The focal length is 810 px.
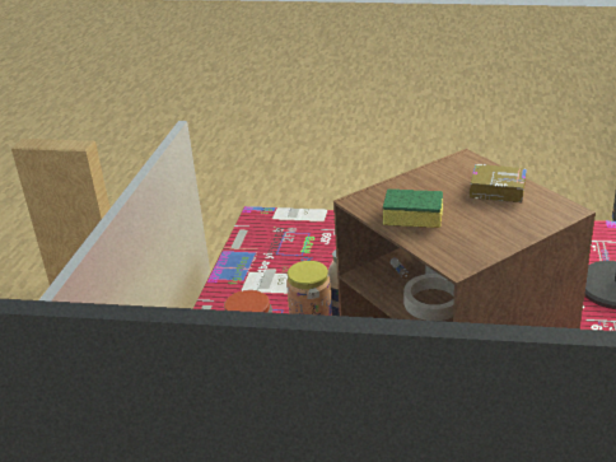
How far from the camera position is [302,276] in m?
1.46

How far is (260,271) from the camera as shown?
1717mm

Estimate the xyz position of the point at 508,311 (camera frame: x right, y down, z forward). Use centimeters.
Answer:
(30.8, 12.4, 123.0)

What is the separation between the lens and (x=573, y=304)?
133.7 centimetres

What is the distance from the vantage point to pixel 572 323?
1.36 metres

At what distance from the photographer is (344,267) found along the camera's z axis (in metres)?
1.42

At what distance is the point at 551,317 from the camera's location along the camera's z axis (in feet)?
4.31

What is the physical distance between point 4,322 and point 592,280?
1194mm

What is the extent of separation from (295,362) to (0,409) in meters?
0.28

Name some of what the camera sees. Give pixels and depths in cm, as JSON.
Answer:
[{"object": "jar", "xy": [308, 289], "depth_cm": 145.0}, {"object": "box", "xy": [498, 183], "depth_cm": 129.9}, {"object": "sponge", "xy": [413, 208], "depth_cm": 124.0}]

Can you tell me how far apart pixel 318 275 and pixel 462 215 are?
1.009 ft

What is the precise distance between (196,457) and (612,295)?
1041mm

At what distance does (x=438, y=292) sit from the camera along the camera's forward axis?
135.7 cm

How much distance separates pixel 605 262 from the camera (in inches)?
63.92

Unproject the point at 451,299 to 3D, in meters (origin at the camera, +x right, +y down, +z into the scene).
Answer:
(0.238, 0.115, 1.336)
